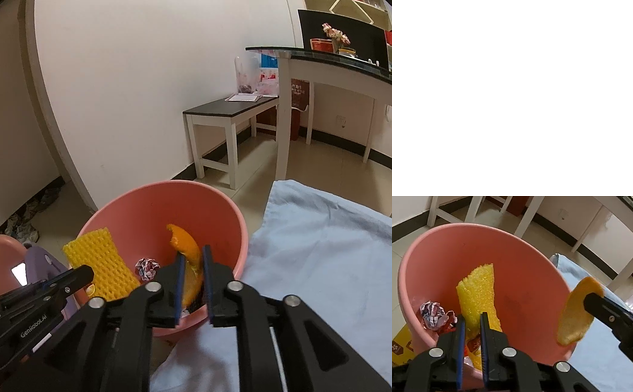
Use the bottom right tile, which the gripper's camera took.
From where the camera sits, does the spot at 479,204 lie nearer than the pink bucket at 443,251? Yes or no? no
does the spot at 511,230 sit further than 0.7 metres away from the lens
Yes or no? yes
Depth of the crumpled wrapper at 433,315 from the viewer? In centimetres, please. about 26.9 centimetres
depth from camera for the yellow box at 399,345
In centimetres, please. about 29.2 centimetres
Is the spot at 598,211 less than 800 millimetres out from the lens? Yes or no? no
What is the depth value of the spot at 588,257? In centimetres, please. about 197.8 centimetres
